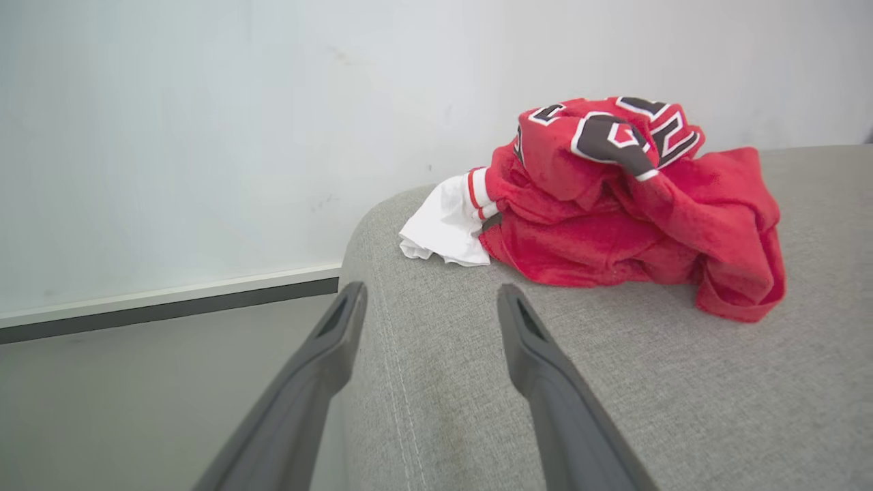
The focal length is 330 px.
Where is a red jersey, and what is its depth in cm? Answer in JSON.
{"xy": [614, 205], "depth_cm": 17.5}
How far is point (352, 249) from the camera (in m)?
0.319
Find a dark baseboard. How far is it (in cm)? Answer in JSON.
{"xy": [164, 309], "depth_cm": 60.9}
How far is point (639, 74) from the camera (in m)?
0.560
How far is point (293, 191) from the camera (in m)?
0.540
